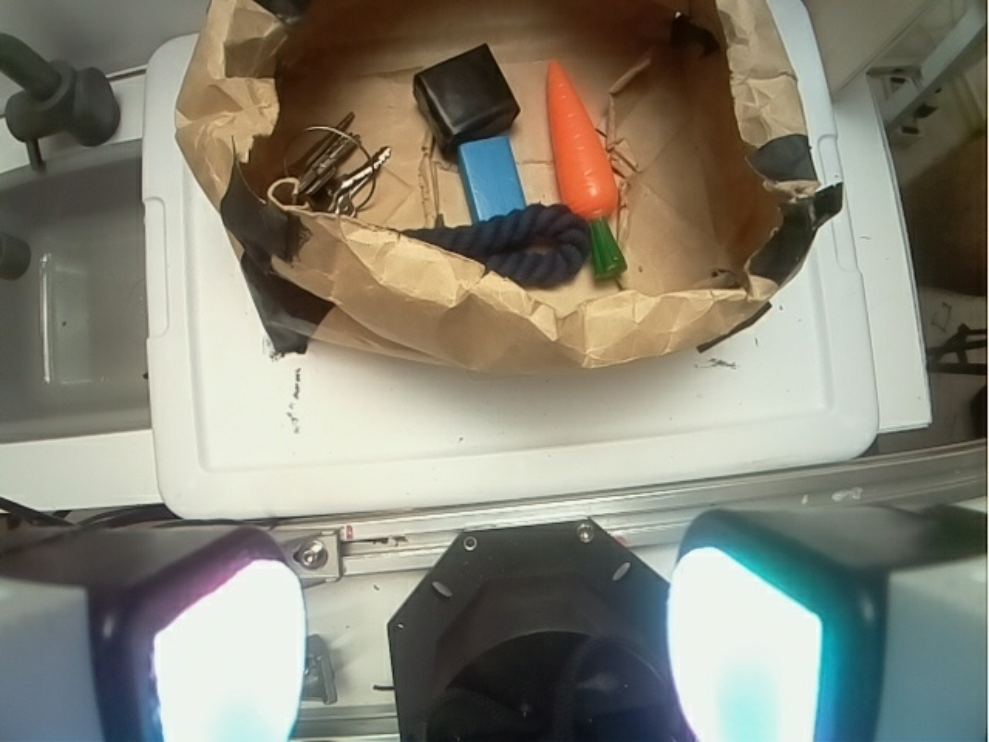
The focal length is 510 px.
Q1. Tell me the width of the blue block @ (x=495, y=176) in the real world. Report lengths in meters. No need to be exact. Number only.
A1. 0.03

Q2. how far away is the white lid @ (x=510, y=419) from the blue block @ (x=495, y=176)
Report lengths in meters. No need to be exact. Number only.
A2. 0.13

